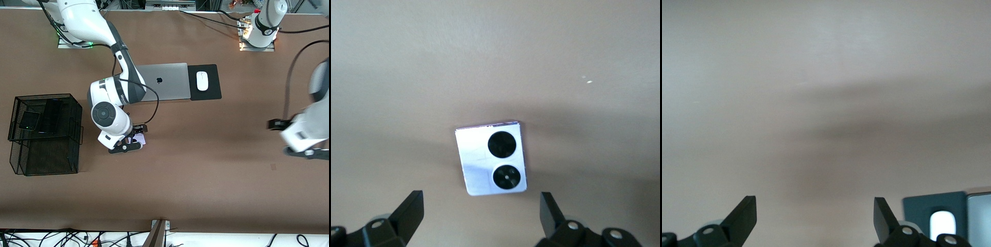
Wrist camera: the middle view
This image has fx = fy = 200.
[request] From this vantage point, how far off is the lavender-white flip phone near 491,158, in inches?
[reply] 9.2
[request] Horizontal and vertical move so the jaws point at the lavender-white flip phone near 491,158, in inches? Count right and up as positive.
[reply] [0.2, 0.5]
